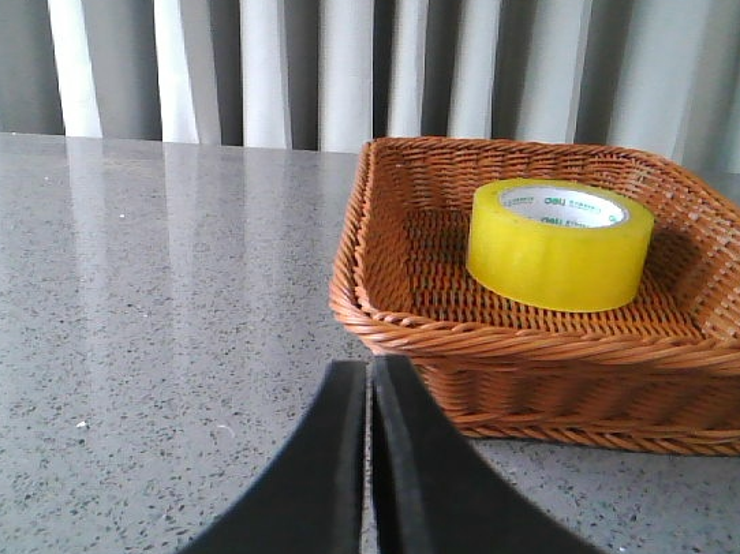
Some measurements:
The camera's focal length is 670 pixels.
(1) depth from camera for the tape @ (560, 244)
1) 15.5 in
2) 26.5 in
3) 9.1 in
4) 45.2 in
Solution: 1
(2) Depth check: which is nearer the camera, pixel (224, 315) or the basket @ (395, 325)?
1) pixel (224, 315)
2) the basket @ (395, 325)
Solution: 2
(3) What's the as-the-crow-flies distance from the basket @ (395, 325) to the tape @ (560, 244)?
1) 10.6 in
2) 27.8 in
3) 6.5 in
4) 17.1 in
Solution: 3
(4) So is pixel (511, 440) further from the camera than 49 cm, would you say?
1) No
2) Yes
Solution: 1
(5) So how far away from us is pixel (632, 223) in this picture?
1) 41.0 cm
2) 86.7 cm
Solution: 1
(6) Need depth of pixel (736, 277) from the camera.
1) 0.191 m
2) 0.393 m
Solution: 2
